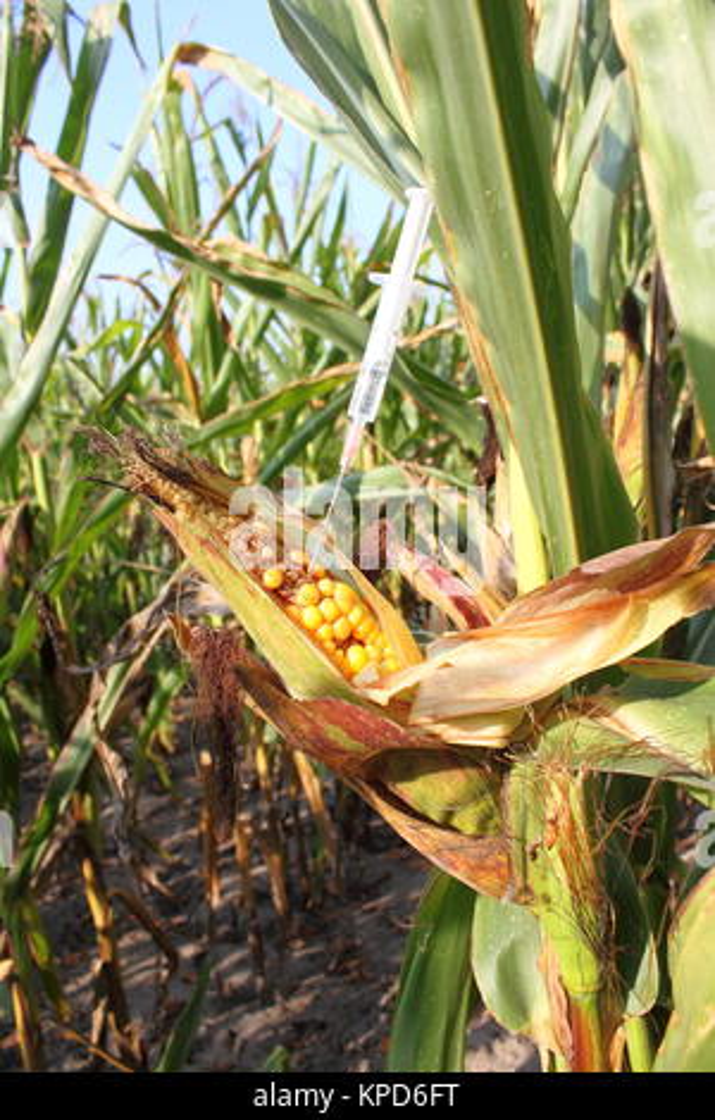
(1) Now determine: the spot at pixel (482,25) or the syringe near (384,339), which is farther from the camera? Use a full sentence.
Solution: Looking at the spot at pixel (482,25) and the syringe near (384,339), the one further back is the syringe near (384,339).
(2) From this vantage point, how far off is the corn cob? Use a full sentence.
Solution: The corn cob appears at a camera distance of 54.8 centimeters.
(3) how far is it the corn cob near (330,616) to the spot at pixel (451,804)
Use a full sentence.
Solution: The straight-line distance between the corn cob near (330,616) and the spot at pixel (451,804) is 8.0 centimeters.
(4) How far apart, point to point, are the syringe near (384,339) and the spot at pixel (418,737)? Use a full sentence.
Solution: The distance separating the syringe near (384,339) and the spot at pixel (418,737) is roughly 14.3 centimeters.
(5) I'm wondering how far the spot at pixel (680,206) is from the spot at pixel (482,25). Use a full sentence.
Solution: The actual distance between the spot at pixel (482,25) and the spot at pixel (680,206) is close to 9.8 centimeters.
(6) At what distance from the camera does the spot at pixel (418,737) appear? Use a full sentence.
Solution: The camera depth at the spot at pixel (418,737) is 52.4 centimeters.
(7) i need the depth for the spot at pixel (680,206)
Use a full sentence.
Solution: Seen from the camera, the spot at pixel (680,206) lies at a depth of 51.1 centimeters.
